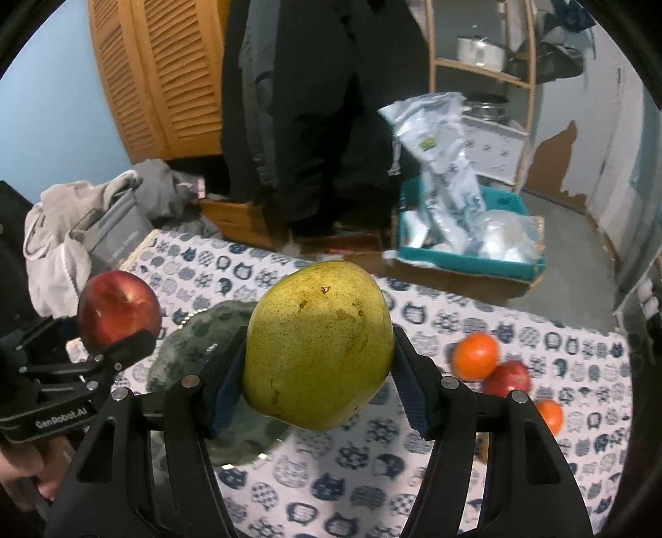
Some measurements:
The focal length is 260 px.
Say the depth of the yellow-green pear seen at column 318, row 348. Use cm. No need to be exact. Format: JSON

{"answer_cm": 8}

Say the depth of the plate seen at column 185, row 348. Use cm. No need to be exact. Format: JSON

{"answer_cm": 37}

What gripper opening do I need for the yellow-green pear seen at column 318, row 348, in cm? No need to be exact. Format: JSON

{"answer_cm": 6}

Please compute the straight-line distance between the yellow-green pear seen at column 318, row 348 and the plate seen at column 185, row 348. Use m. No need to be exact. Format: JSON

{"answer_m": 0.38}

